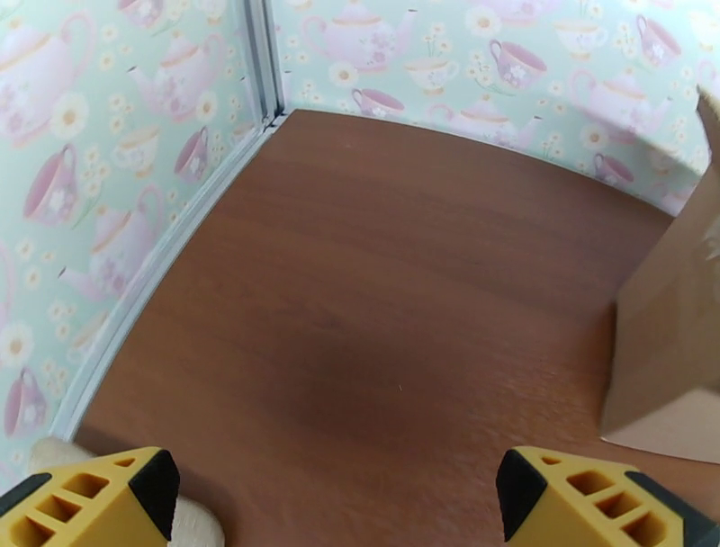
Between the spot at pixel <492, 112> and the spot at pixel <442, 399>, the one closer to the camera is the spot at pixel <442, 399>.
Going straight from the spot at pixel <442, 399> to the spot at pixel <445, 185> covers 8.1 inches.
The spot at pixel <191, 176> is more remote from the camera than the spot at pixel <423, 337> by 5.6 inches.
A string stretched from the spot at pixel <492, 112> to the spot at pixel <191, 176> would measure 14.3 inches.
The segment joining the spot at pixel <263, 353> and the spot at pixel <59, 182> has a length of 8.5 inches.
